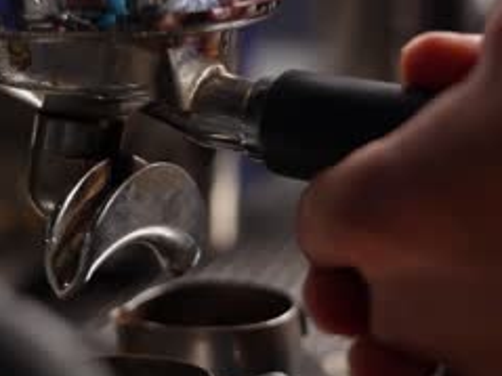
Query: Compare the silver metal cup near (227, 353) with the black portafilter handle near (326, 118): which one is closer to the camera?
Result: The black portafilter handle
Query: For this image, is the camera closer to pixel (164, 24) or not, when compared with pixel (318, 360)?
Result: Yes
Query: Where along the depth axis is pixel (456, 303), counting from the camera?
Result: 27.4 inches
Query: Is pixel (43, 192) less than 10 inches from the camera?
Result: No
